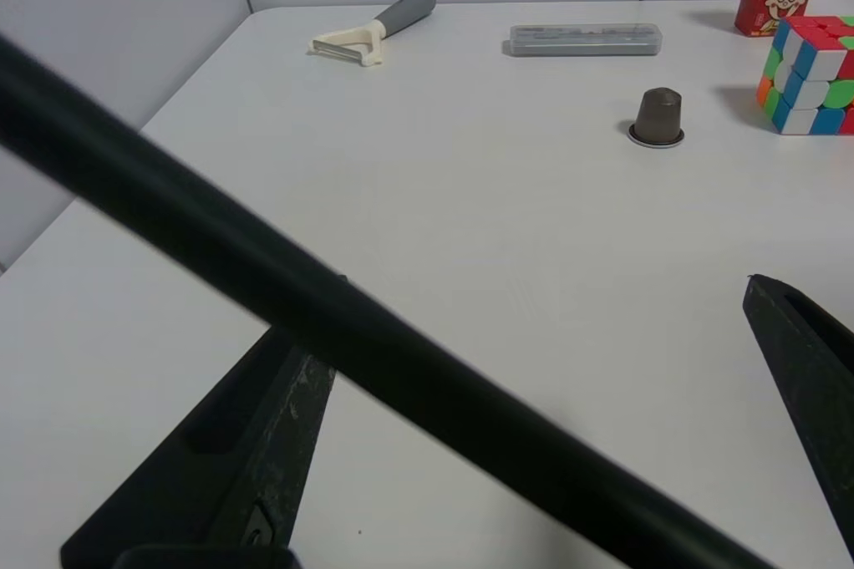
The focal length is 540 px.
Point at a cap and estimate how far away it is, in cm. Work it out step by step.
Position in the image: (656, 119)
Edge pixels: (655, 88), (655, 148)
Size in the image = 148 − 88 = 60 px
Physical size ≈ 3.6 cm
Depth = focal length × physical size / size in the image = 540 × 3.6 / 60 = 32.4 cm
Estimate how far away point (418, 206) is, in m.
0.300
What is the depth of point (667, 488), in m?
0.182
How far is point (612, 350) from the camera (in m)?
0.225
